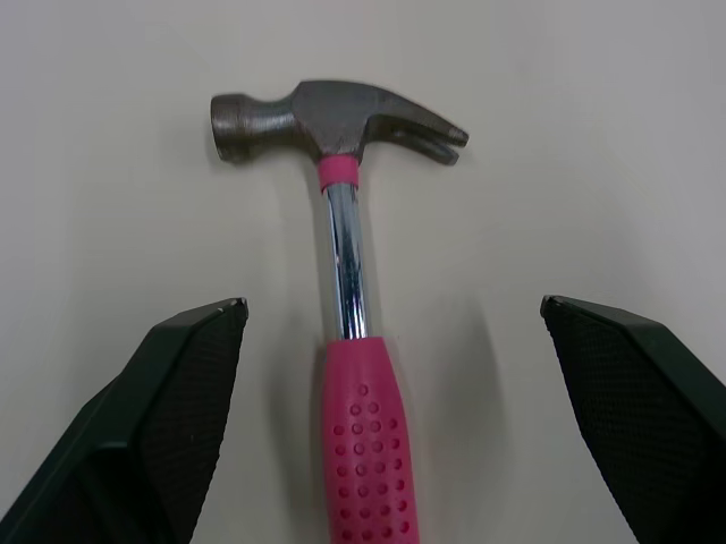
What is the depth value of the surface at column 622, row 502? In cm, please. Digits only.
7.3
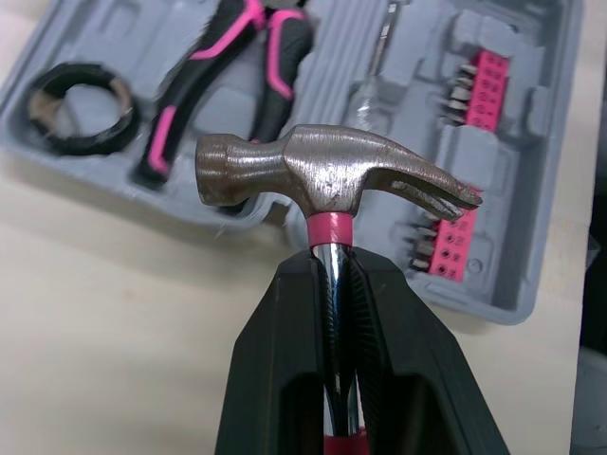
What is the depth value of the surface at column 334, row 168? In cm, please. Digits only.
9.5
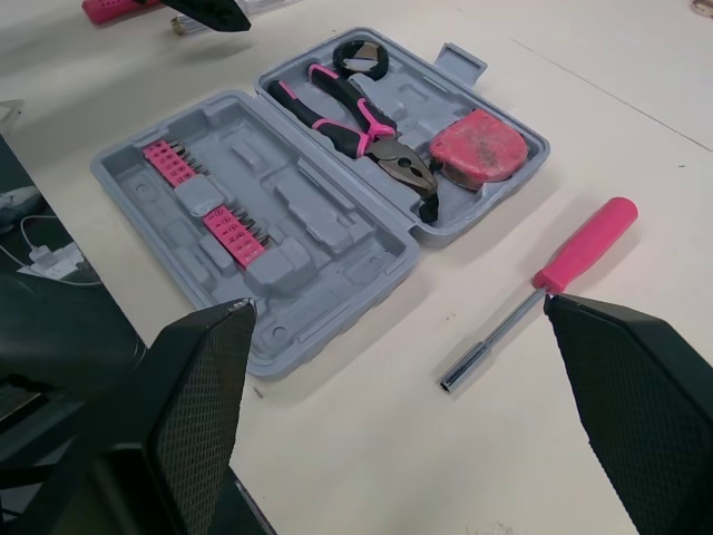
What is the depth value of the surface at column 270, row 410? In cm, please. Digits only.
22.7
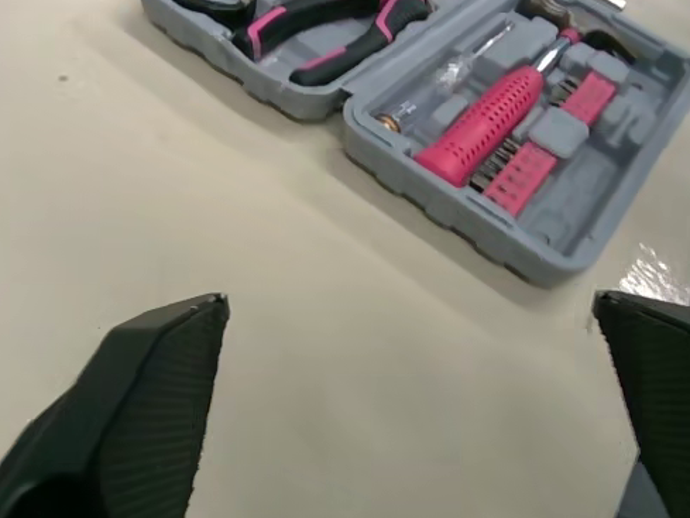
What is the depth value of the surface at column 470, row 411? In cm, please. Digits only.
18.1
